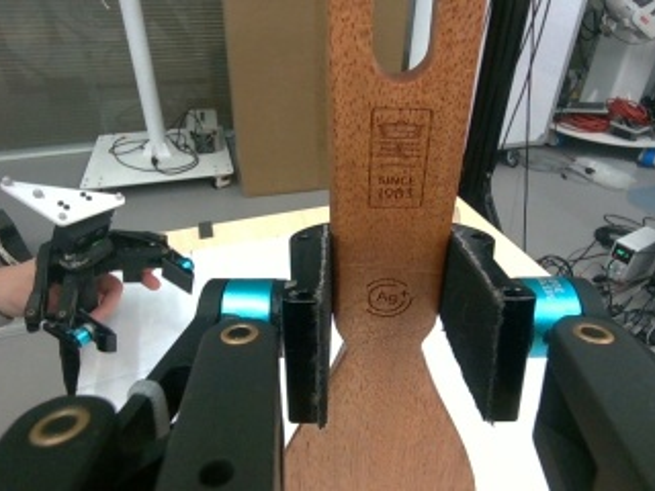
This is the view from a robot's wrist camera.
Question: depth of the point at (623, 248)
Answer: approximately 153.0 cm

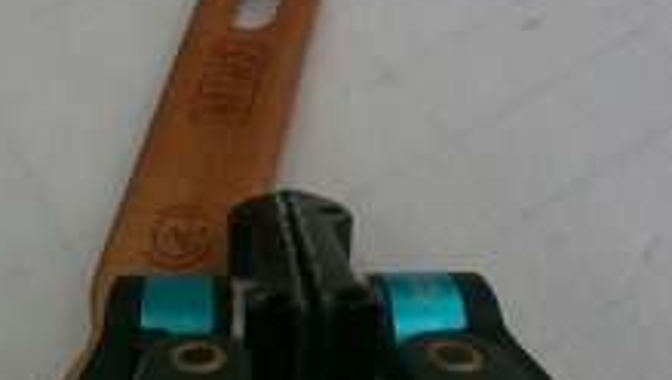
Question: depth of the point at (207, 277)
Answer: approximately 7.9 cm

